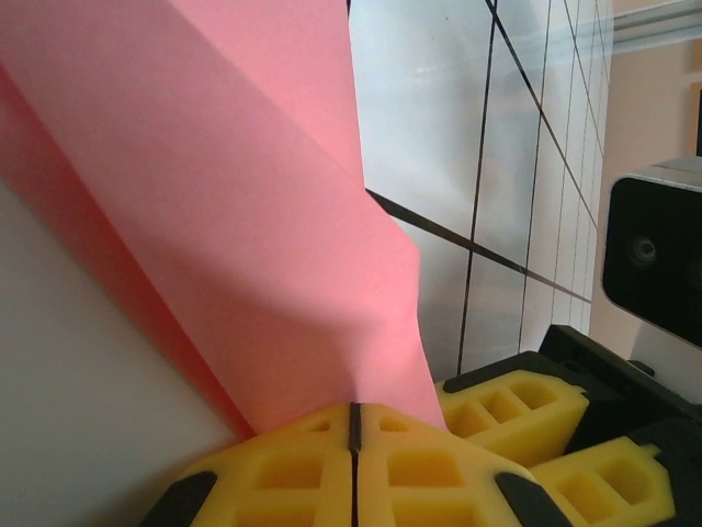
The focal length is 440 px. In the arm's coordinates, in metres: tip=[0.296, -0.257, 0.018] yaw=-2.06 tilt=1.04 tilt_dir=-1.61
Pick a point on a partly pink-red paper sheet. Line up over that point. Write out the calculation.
Partly pink-red paper sheet: pixel (237, 203)
Spot straight below the gripper: (317, 413)
Offset right in the picture ≈ -0.024 m
Offset up in the picture ≈ 0.046 m
Picture right, in the arm's axes = (cos(yaw), sin(yaw)) = (cos(-2.06), sin(-2.06)) = (-0.470, -0.883)
Picture up, in the arm's axes = (-sin(yaw), cos(yaw)) = (0.883, -0.470)
Move = offset right × picture right + offset up × picture up = -0.024 × (-0.470, -0.883) + 0.046 × (0.883, -0.470) = (0.052, 0.000) m
Target = tip + move = (0.296, -0.257) + (0.052, 0.000) = (0.348, -0.257) m
Length of the move = √(0.052² + 0.000²) = 0.052 m
Lined up already (within 0.02 m)? 0.052 ≥ 0.02, so no
